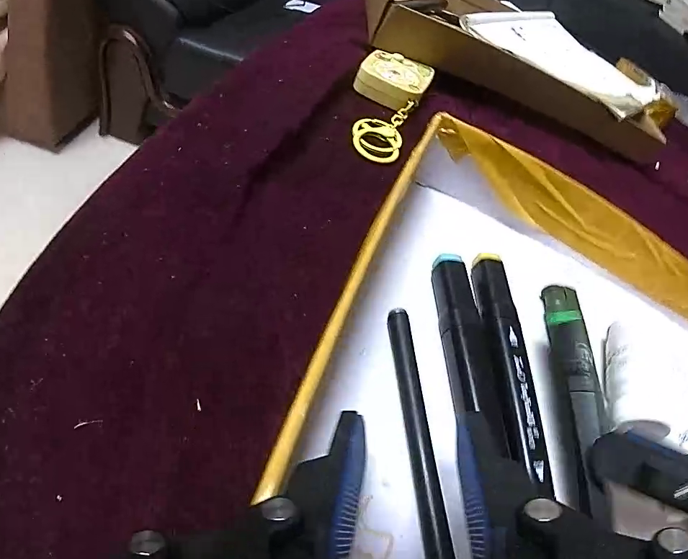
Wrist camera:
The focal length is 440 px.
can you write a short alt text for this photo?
gripper jaws over dark pens and markers in a shallow box on a table.

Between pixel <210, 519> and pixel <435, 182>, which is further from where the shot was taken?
pixel <435, 182>

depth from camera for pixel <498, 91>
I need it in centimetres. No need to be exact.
31

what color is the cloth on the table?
it's a dark maroon or burgundy.

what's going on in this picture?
a gripper is reaching into a white-lined box holding several pens and markers, set on a cloth-covered table with a keychain and another open box nearby.

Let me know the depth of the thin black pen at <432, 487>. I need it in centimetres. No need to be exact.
13

